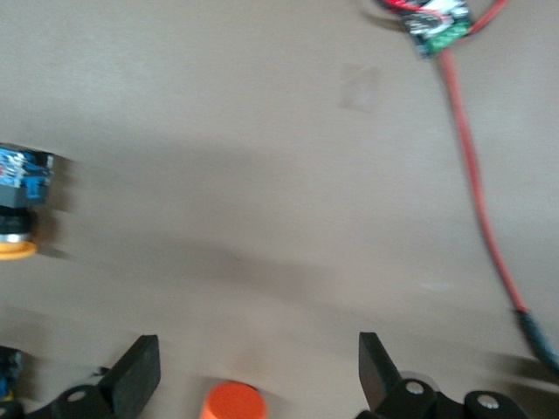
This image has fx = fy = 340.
(1) What's the z-distance of the point at <315, 285> from the camera?
Solution: about 25.4 cm
(2) I need to know: is the point at <438, 25> over 9.3 cm from the camera?
Solution: yes
(3) Along the viewing direction, how far away is the point at <320, 103>?
Solution: about 23.0 cm
(4) Find the depth of the point at <431, 212>.
Solution: about 24.0 cm
(5) In terms of distance to the camera, which is greater: the point at <423, 81> or the point at <157, 294>?
Solution: the point at <157, 294>
(6) Find the distance between the point at <401, 305> and the camera.
Solution: about 25.4 cm
